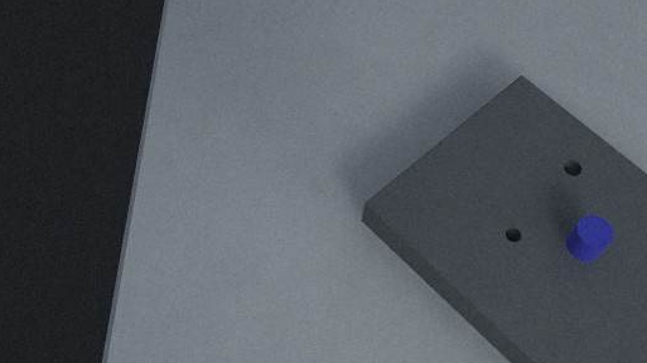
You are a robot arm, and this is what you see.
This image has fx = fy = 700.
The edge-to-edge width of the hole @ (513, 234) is 0.5 cm.
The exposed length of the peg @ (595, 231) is 1.0 cm.
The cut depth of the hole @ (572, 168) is 0.4 cm.
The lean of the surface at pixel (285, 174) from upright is 90°.
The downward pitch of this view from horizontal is 59°.
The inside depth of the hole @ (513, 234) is 0.7 cm.
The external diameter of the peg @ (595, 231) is 1.1 cm.
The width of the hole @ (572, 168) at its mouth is 0.6 cm.
